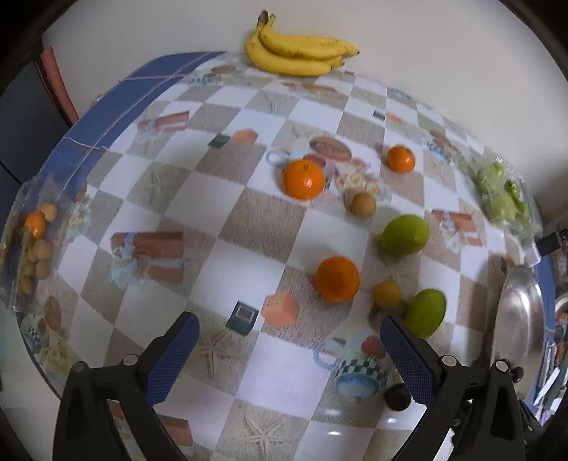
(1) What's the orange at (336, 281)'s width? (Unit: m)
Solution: 0.035 metres
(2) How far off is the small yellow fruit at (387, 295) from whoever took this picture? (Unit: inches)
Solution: 6.5 inches
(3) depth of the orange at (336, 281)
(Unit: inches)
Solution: 6.1 inches
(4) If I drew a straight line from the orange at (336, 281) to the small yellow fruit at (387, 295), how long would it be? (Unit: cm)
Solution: 5.1 centimetres
